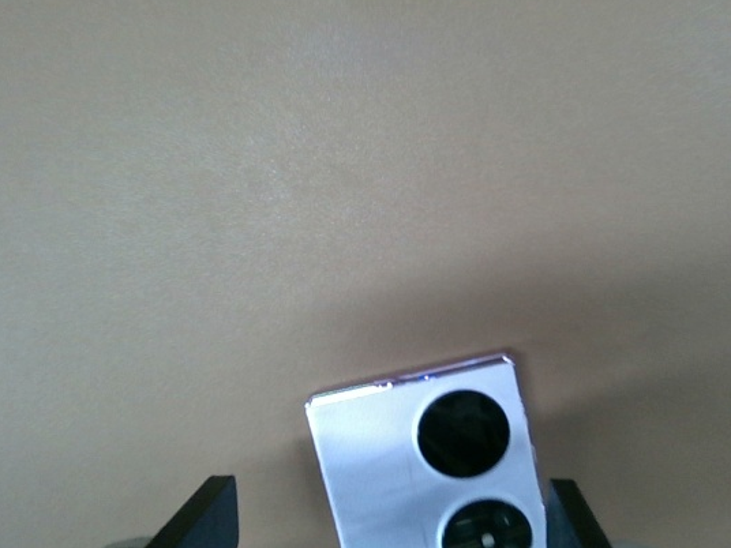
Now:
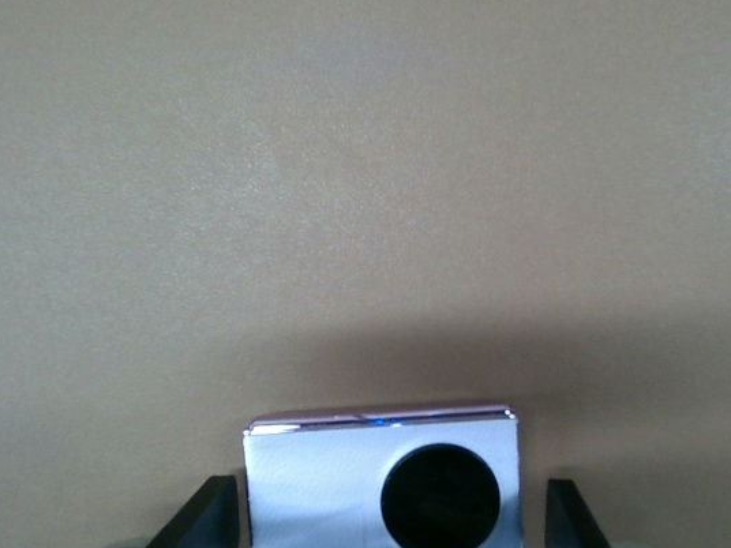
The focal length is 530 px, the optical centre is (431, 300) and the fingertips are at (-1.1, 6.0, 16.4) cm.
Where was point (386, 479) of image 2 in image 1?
[419, 424]
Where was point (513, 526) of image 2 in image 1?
[523, 446]
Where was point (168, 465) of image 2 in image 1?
[251, 441]
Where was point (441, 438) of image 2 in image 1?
[456, 386]
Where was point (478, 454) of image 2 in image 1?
[486, 394]
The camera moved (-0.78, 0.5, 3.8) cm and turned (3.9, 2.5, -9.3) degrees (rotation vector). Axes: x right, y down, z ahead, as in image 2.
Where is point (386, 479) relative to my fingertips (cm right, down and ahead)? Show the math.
In image 1: (419, 424)
Lens distortion: small
Corrected for the turn = (419, 424) rotated by (-3.9, -2.5, 9.3) degrees = (372, 457)
Parallax in y = 457 - 479 = -22 px
Pixels from centre = 457 - 300 = 157 px
Depth = (focal length * move down - pixels from centre * move ahead) / parallax = (530 * 0.5 - 157 * 3.8) / (-22) = (265 - 596.6) / (-22) = -331.6 / (-22) = 15.1 cm
Right of the camera = (x - centre x) * depth / focal length = (386 - 431) * 15.1 / 530 = -1.3 cm
Down from the camera = (y - centre y) * depth / focal length = (479 - 300) * 15.1 / 530 = 5.1 cm
Offset = (right, down, depth) - fingertips = (-1.3, 5.1, 15.1) - (-1.1, 6.0, 16.4) = (-0.2, -0.9, -1.3) cm
If I closed now, would that point be between the fingertips? yes
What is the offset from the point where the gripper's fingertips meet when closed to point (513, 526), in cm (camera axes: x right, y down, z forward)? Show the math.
In image 1: (523, 446)
Lens distortion: small
Corrected for the turn = (523, 446) rotated by (-3.9, -2.5, 9.3) degrees = (473, 496)
Parallax in x = 473 - 513 = -40 px
Pixels from centre = 473 - 431 = 42 px
Depth = (focal length * move right - pixels from centre * move ahead) / parallax = (530 * (-0.78) - 42 * 3.8) / (-40) = (-413.4 - 159.6) / (-40) = -573 / (-40) = 14.3 cm
Right of the camera = (x - centre x) * depth / focal length = (513 - 431) * 14.3 / 530 = 2.2 cm
Down from the camera = (y - centre y) * depth / focal length = (526 - 300) * 14.3 / 530 = 6.1 cm
Offset = (right, down, depth) - fingertips = (2.2, 6.1, 14.3) - (-1.1, 6.0, 16.4) = (3.3, 0.1, -2.1) cm
If I closed now, would that point be between the fingertips? maybe
